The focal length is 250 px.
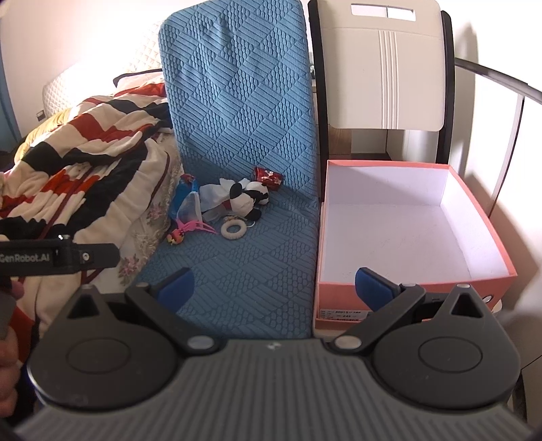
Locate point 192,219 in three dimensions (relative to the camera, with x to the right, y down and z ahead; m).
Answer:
(-0.197, 0.019, 0.577)

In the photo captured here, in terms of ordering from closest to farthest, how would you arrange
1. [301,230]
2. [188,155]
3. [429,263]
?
[429,263]
[301,230]
[188,155]

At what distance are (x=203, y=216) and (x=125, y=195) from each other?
20.1 cm

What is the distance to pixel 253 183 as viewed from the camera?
60.8cm

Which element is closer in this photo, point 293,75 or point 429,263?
point 429,263

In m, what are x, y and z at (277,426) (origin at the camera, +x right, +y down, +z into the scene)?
(0.001, 0.039, 0.033)

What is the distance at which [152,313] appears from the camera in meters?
0.07

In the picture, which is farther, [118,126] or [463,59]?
[118,126]

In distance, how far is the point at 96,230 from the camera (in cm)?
40.3

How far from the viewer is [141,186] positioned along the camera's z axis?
1.768ft

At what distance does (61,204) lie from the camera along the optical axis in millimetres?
419

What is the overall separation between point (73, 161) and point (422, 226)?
0.92m

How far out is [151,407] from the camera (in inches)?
1.30

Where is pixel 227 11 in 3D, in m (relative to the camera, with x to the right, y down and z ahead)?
(-0.106, -0.449, 0.423)

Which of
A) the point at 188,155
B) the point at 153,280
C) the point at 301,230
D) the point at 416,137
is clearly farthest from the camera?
the point at 416,137

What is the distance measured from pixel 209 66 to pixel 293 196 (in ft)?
1.25

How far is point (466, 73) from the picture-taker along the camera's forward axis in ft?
1.50

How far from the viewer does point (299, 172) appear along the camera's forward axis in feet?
1.96

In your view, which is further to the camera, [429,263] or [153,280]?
[153,280]

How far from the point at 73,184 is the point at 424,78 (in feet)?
2.93

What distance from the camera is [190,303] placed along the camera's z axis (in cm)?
41.2

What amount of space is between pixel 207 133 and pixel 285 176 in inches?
8.83

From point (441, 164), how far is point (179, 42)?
69.3cm
